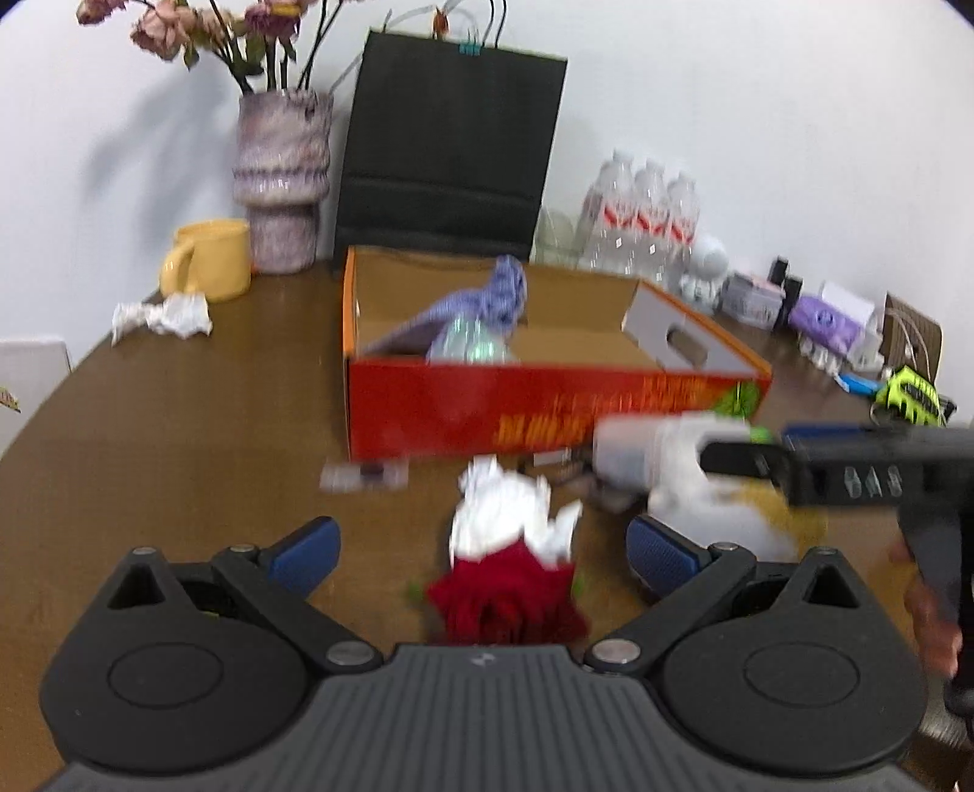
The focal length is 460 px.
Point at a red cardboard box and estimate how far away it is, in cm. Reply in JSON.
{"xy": [600, 345], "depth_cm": 49.0}
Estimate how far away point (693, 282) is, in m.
0.726
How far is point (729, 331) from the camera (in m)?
0.677
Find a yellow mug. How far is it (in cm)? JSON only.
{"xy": [207, 259], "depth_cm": 41.0}
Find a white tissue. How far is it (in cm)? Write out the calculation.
Position in the image: (505, 507)
Opposite edges: (457, 508), (575, 527)
Span in pixels = √((575 − 457)² + (527 − 508)²) = 120 px
True span ≈ 6.0 cm
Distance from the camera = focal length × true span ÷ span in pixels = 460 × 6.0 ÷ 120 = 23.0 cm
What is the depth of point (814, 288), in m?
0.830
